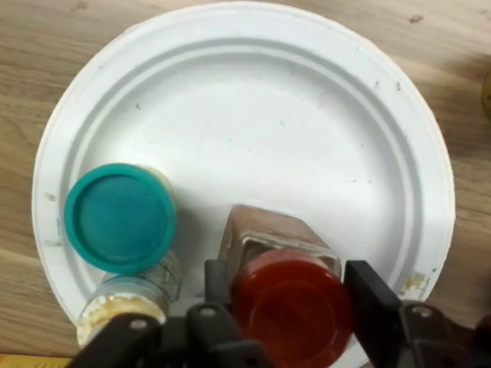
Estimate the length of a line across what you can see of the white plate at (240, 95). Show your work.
Actual span ≈ 20.4 cm
Opposite edges: (35, 168), (443, 144)
Apparent span = √((443 - 35)² + (168 - 144)²) = 409 px
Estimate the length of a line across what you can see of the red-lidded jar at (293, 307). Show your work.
Actual span ≈ 4.4 cm
Opposite edges: (248, 262), (340, 355)
Apparent span = √((340 - 248)² + (355 - 262)²) = 131 px
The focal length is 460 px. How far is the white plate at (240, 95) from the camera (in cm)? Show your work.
Distance = focal length · actual span / apparent span = 460 · 20.4 / 409 = 22.9 cm
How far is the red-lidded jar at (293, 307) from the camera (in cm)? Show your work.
Distance = focal length · actual span / apparent span = 460 · 4.4 / 131 = 15.5 cm
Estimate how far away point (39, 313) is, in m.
0.284
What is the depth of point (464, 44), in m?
0.229
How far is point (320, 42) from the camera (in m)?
0.211
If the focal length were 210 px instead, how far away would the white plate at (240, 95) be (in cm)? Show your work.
Distance = focal length · actual span / apparent span = 210 · 20.4 / 409 = 10.5 cm
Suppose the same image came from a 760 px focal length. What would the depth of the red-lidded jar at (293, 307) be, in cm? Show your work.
Distance = focal length · actual span / apparent span = 760 · 4.4 / 131 = 25.5 cm
